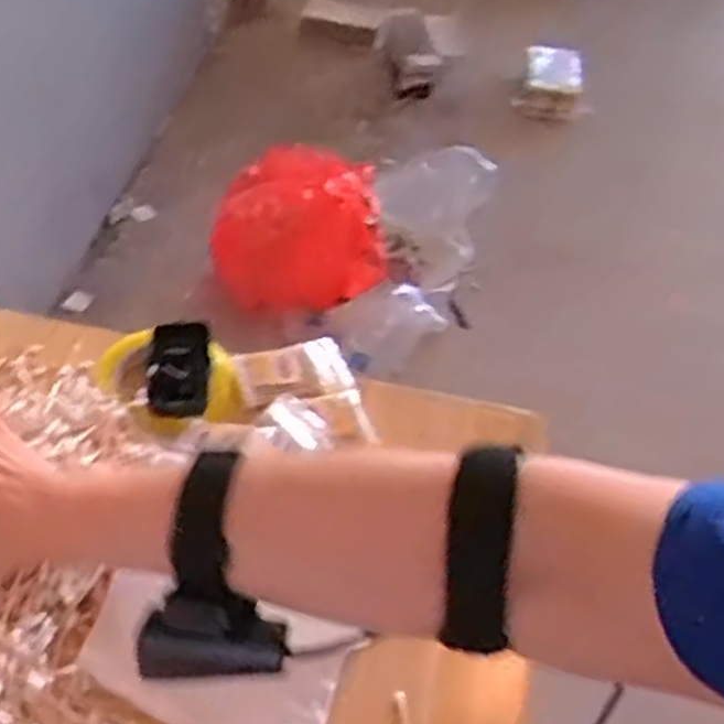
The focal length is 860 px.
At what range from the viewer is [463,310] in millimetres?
1619

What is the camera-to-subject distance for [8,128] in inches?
65.51

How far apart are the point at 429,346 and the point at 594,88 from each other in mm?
591

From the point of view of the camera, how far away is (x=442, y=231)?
166.0cm

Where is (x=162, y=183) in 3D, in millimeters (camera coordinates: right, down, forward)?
(-437, -385, 1875)

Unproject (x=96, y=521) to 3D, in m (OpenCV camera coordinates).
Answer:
(-0.126, 0.076, 0.390)

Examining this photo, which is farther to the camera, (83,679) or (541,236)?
(541,236)

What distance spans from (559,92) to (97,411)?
1.453 metres

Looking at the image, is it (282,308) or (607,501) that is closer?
(607,501)

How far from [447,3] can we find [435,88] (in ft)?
1.848

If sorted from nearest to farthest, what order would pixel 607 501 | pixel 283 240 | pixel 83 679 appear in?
pixel 607 501 < pixel 83 679 < pixel 283 240

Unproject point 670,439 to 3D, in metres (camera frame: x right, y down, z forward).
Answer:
(0.606, 0.161, 1.817)

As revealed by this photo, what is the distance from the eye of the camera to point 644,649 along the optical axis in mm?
323

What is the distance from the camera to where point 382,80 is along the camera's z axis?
73.64 inches

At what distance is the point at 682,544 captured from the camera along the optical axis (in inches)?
11.51

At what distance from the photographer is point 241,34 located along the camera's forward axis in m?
1.796

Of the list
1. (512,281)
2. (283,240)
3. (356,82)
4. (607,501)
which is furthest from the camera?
(356,82)

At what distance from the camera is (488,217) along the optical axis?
162.9 cm

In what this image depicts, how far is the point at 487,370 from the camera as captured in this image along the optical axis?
1.689 metres

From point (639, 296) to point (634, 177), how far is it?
241 millimetres

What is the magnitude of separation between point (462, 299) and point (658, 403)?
462mm

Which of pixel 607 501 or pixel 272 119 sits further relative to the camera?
pixel 272 119

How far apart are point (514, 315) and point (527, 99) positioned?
505 millimetres
